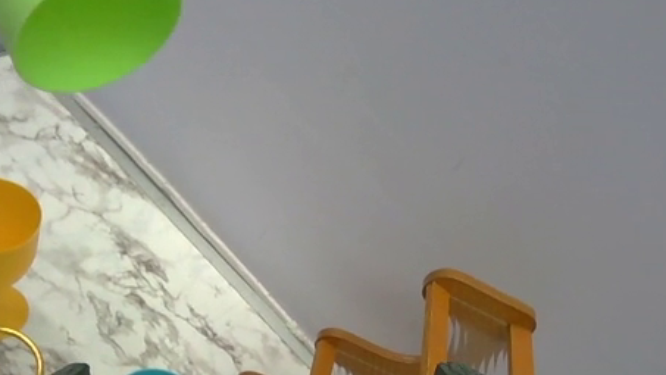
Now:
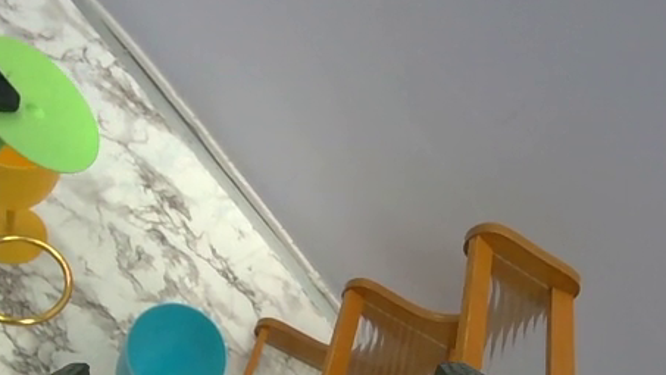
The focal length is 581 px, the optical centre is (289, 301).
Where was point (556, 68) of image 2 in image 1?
[492, 120]
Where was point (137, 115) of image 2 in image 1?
[110, 185]
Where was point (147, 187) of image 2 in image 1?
[124, 253]
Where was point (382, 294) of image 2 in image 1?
[353, 342]
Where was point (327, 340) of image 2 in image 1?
out of view
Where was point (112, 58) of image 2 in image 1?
[84, 133]
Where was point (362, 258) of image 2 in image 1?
[335, 305]
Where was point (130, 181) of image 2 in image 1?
[106, 249]
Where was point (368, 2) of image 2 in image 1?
[316, 69]
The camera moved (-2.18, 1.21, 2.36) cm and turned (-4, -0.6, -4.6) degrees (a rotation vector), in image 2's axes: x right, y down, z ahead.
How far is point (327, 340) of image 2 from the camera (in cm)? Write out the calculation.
In image 1: out of view, so can't triangulate
Depth by eye ~ 72.6 cm
